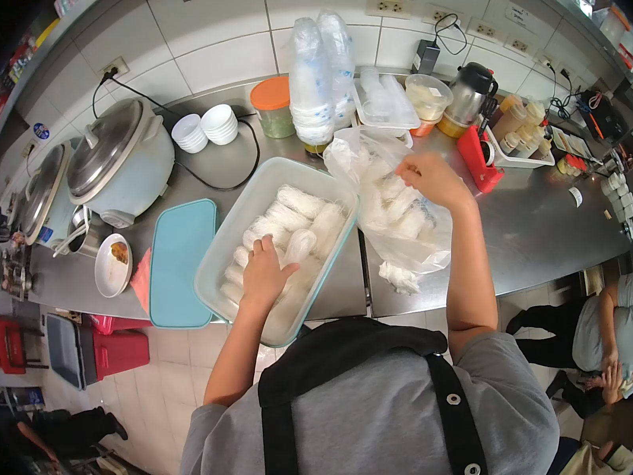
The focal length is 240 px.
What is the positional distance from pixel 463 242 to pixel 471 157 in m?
0.503

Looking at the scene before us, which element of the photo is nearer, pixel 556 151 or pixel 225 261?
pixel 225 261

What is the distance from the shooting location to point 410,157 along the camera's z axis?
360mm

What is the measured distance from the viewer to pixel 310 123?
1.697 feet

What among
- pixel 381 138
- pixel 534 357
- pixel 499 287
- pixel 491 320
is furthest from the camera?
pixel 534 357

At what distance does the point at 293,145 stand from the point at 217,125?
0.255m

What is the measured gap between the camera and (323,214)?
1.806 feet

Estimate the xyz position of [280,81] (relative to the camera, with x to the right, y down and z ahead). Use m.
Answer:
(-0.110, -0.447, 0.591)

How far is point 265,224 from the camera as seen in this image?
0.576 meters

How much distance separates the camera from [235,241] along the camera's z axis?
1.742 feet

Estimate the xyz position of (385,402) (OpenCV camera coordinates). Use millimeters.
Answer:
(59, 144, 172)

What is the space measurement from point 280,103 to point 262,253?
1.370 feet

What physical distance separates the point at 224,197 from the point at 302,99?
0.372 m

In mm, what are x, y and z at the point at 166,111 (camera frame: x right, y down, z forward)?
(-496, -415, 607)

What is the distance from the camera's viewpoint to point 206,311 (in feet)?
1.679

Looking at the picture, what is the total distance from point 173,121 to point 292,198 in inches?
19.52

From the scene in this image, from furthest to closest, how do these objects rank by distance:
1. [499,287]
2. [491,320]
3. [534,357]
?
[534,357], [499,287], [491,320]

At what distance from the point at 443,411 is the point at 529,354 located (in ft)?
4.358

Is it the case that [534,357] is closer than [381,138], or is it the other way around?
[381,138]

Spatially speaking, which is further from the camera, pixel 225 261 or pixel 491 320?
pixel 225 261

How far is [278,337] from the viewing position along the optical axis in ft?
1.421

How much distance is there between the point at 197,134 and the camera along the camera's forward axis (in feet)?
2.126

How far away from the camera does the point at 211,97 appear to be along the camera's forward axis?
66.7 centimetres
